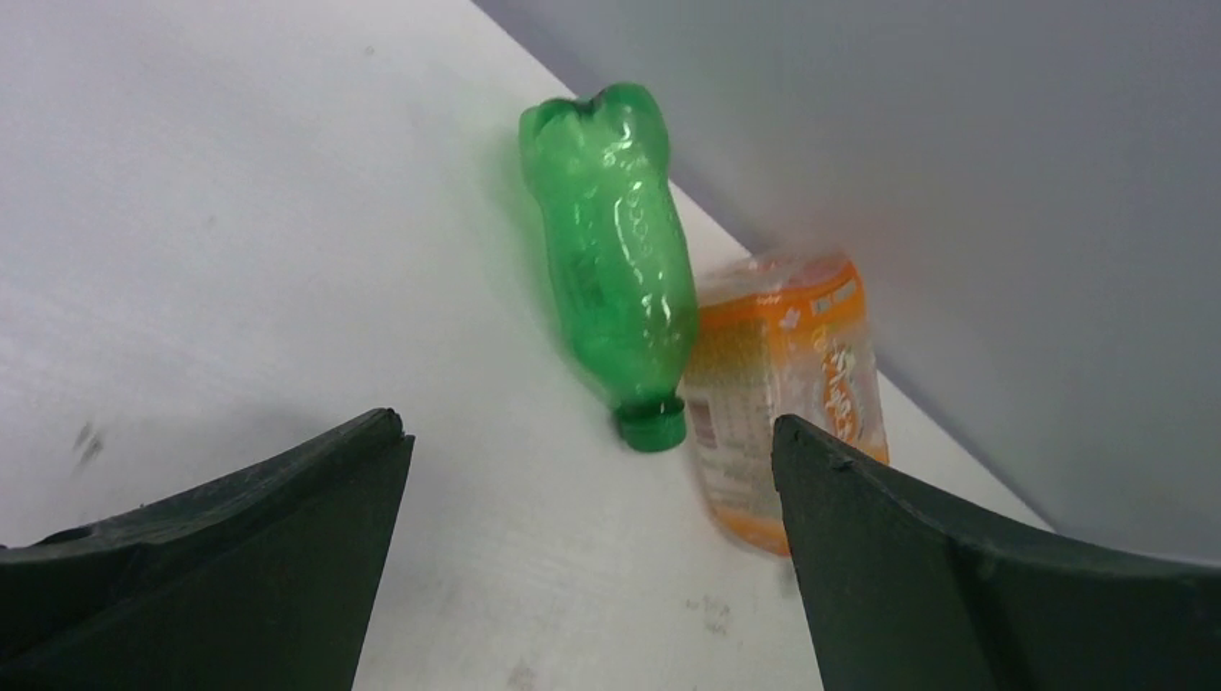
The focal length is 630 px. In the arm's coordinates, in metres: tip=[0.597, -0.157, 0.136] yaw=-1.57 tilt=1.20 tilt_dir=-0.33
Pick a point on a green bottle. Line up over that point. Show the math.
Green bottle: pixel (618, 271)
Where the gripper would land: (399, 439)
Error right in the picture ≈ 0.065 m
Error up in the picture ≈ 0.068 m
Picture right, in the arm's axes = (cos(yaw), sin(yaw)) = (cos(-1.57), sin(-1.57)) = (0.001, -1.000)
Picture up, in the arm's axes = (-sin(yaw), cos(yaw)) = (1.000, 0.001)
Move = error right · picture right + error up · picture up = 0.065 · (0.001, -1.000) + 0.068 · (1.000, 0.001) = (0.068, -0.065) m
Target = tip + move = (0.597, -0.157) + (0.068, -0.065) = (0.665, -0.222) m
Length of the move = √(0.068² + (-0.065)²) = 0.094 m
Lined up already (within 0.02 m)? 0.094 ≥ 0.02, so no
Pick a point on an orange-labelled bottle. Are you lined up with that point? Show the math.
Orange-labelled bottle: pixel (781, 390)
Where the gripper would land: (399, 439)
Error right in the picture ≈ 0.146 m
Error up in the picture ≈ 0.026 m
Picture right, in the arm's axes = (cos(yaw), sin(yaw)) = (cos(-1.57), sin(-1.57)) = (0.001, -1.000)
Picture up, in the arm's axes = (-sin(yaw), cos(yaw)) = (1.000, 0.001)
Move = error right · picture right + error up · picture up = 0.146 · (0.001, -1.000) + 0.026 · (1.000, 0.001) = (0.026, -0.146) m
Target = tip + move = (0.597, -0.157) + (0.026, -0.146) = (0.623, -0.303) m
Length of the move = √(0.026² + (-0.146)²) = 0.148 m
Lined up (within 0.02 m)? 0.148 ≥ 0.02, so no
